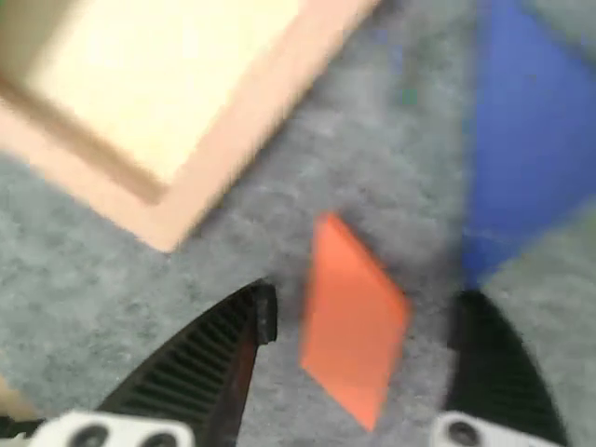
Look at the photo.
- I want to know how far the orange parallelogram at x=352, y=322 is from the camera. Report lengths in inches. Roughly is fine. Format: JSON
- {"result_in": 4}
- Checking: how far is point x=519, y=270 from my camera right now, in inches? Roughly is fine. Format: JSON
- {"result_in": 4}
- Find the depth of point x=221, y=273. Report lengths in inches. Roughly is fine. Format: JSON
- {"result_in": 5}
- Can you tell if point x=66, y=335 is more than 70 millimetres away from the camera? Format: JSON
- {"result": true}
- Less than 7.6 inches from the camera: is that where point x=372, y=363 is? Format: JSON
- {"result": true}
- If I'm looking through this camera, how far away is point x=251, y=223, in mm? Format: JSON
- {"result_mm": 107}
